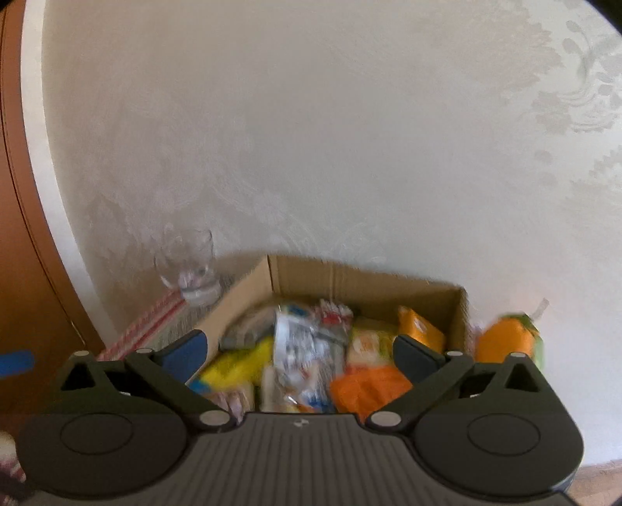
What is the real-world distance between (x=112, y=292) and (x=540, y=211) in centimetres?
98.1

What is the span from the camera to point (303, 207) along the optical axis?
13.81 inches

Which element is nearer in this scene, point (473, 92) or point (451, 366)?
point (451, 366)

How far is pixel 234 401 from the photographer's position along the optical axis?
0.242 metres

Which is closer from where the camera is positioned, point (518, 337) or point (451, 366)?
point (451, 366)

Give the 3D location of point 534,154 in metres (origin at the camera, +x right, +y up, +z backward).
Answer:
(0.236, 0.113, -0.204)

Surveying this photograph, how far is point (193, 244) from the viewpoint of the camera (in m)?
0.401

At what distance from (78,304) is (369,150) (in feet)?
3.141

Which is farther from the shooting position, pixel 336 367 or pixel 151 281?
pixel 151 281

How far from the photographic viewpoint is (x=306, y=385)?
0.829 ft

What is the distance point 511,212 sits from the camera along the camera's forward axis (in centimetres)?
24.6

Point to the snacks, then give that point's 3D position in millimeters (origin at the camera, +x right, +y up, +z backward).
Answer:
[307,350], at (8, -85, -286)

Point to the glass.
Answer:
(191,269)

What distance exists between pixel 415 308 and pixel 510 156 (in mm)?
205

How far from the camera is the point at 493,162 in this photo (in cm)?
23.1

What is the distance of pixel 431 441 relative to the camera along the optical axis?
0.046 metres

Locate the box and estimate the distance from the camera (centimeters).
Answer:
(350, 276), 34.3 centimeters

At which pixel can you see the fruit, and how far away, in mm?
(505, 343), 236 mm

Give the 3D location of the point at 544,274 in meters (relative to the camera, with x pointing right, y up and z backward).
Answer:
(0.291, -0.009, -0.255)

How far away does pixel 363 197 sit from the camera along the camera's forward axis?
12.35 inches

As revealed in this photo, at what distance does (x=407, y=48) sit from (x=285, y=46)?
132 millimetres
